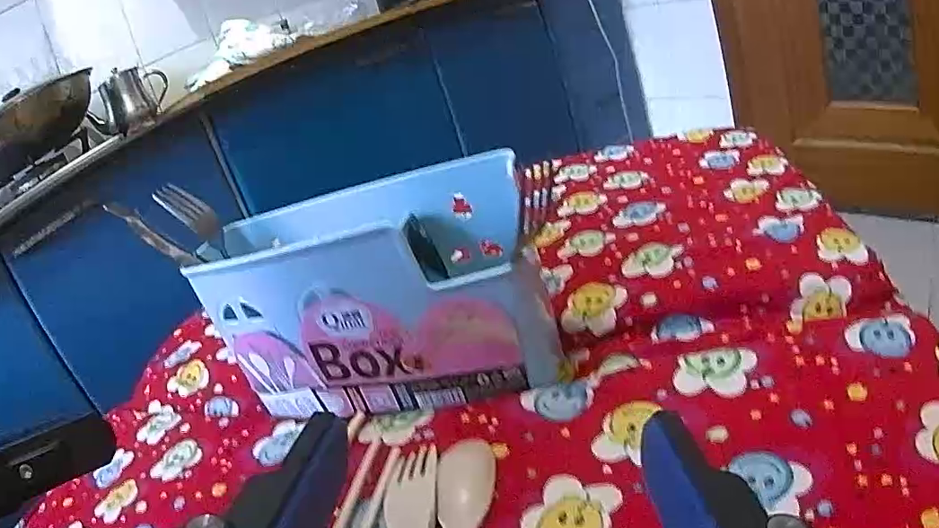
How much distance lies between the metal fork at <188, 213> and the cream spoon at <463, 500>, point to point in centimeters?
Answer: about 23.8 centimetres
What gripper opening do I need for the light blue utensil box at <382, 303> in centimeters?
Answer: about 11.2 centimetres
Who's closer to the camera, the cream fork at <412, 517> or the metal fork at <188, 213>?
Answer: the cream fork
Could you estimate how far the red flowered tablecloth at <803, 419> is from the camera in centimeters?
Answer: about 19.7 centimetres
